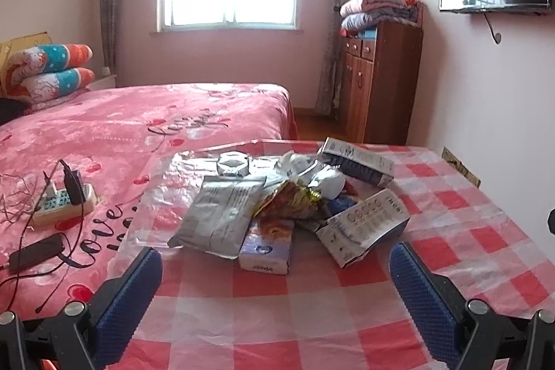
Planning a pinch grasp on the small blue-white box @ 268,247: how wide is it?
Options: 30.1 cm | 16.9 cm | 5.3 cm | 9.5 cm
5.3 cm
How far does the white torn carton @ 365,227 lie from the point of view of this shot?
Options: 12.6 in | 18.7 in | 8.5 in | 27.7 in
12.6 in
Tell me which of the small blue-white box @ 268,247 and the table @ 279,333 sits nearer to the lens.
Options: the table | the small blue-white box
the table
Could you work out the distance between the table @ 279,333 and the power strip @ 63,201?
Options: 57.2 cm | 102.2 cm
57.2 cm
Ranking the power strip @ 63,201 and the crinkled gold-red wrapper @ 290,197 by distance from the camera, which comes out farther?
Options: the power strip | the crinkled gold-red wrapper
the power strip
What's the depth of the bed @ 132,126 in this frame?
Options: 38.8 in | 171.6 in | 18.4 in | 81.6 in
38.8 in
